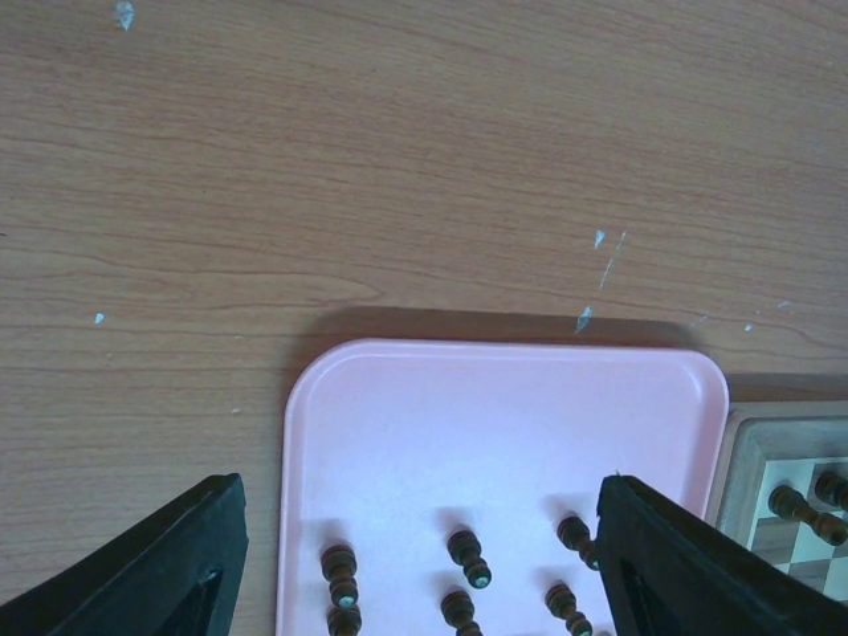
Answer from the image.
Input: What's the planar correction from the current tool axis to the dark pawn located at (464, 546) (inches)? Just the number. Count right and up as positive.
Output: [0.8, -5.1]
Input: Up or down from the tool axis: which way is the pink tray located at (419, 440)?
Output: down
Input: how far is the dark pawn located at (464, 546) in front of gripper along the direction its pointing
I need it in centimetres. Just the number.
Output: 10.5
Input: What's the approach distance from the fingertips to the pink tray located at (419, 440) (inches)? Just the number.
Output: 4.7
